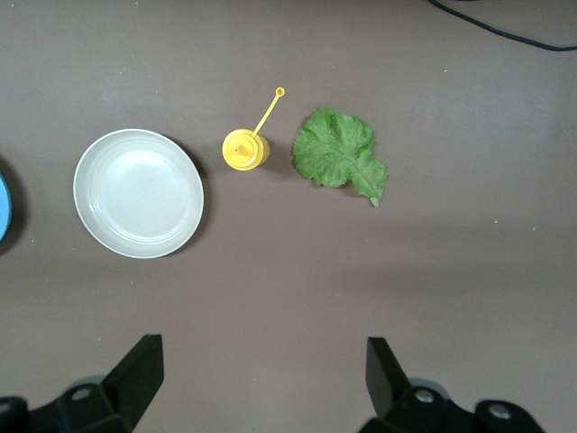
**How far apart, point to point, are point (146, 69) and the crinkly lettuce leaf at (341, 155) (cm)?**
31.8

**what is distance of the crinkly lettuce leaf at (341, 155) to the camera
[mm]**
525

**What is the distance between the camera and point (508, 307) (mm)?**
586

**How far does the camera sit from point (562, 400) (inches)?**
24.4

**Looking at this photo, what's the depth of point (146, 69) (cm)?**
51.6

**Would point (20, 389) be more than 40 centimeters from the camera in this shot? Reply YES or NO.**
YES

